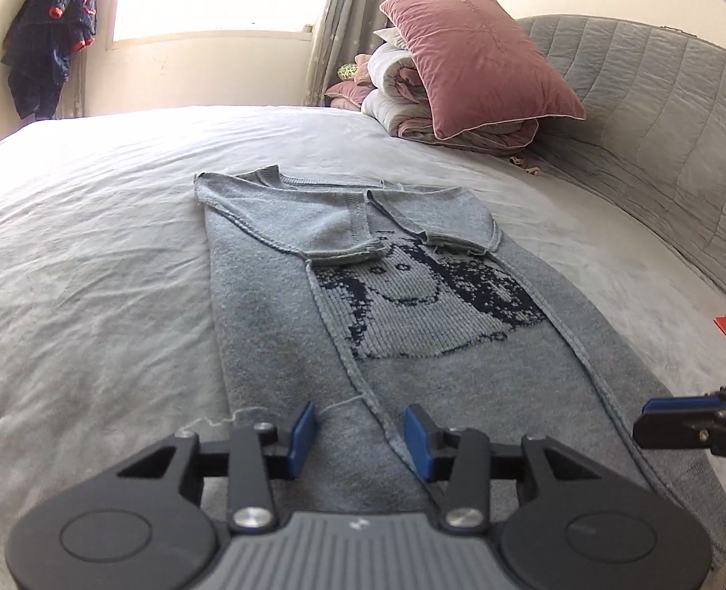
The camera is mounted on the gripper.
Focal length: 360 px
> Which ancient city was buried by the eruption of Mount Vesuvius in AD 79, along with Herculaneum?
Pompeii was buried by that eruption along with Herculaneum.
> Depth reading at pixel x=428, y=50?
77.1 centimeters
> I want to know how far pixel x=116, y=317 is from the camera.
18.2 centimeters
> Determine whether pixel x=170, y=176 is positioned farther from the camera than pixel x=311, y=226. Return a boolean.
true
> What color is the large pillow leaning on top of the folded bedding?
Dusty pink
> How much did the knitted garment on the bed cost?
The photo doesn't show what the garment cost, so I can't tell.
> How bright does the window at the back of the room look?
Very bright, washed out to white
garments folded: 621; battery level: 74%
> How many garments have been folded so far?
621 garments
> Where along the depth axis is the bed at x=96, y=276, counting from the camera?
21.0 centimeters
